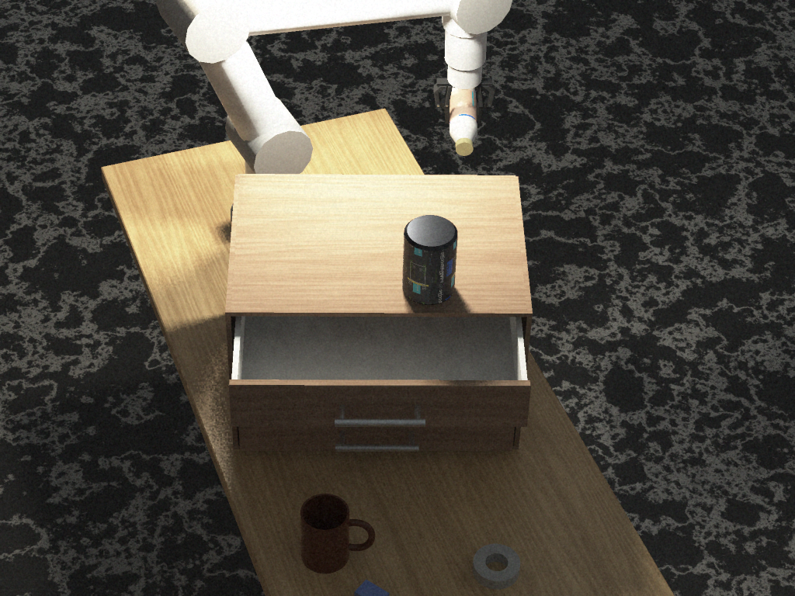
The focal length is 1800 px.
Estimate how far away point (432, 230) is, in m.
2.474
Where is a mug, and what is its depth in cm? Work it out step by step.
Location: (328, 533)
Opposite edges: (301, 508), (348, 555)
Size in the image = √((348 - 301)² + (555 - 508)²) = 66 px
Actual size ≈ 9.5 cm
Depth = focal length × actual size / size in the image = 1800 × 9.5 / 66 = 259.1 cm
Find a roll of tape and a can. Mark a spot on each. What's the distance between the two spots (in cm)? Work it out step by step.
Roll of tape: pixel (492, 576), depth ≈ 251.2 cm
Can: pixel (429, 259), depth ≈ 246.0 cm
Gap in the image plane ≈ 45.0 cm
Depth gap = 251.2 - 246.0 = 5.2 cm
Distance = √(gap in the image plane² + depth gap²) = √(45.0² + 5.2²) = 45.3 cm
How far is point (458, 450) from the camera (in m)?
2.693
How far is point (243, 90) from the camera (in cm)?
280.0
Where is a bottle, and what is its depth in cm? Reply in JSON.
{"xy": [463, 119], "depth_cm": 309.9}
